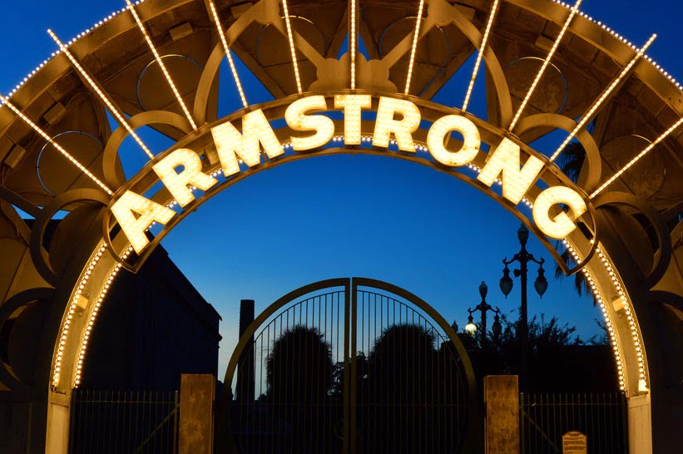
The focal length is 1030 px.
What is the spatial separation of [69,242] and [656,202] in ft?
36.9

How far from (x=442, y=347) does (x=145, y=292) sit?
2585 centimetres

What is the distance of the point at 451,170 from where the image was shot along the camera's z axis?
18.9 m

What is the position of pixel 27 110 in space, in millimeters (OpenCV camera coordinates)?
(-5796, -2161, 19143)

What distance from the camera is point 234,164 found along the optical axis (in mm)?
18803

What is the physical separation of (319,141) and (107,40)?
437 cm

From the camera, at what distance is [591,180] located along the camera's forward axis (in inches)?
738

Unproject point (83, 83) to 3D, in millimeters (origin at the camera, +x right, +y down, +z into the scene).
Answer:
(-4915, -2736, 19730)

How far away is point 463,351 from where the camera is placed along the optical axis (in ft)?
64.6

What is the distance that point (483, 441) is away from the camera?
19.5 m

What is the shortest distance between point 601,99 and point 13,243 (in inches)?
445

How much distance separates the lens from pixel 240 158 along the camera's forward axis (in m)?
19.0

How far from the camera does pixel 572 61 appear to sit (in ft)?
65.7

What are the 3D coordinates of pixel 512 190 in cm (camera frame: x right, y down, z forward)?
(309, -65, 1853)

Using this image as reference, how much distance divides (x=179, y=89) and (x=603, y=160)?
328 inches

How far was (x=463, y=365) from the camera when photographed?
19841mm

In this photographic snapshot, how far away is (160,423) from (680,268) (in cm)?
1016

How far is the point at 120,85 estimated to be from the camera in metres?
20.2
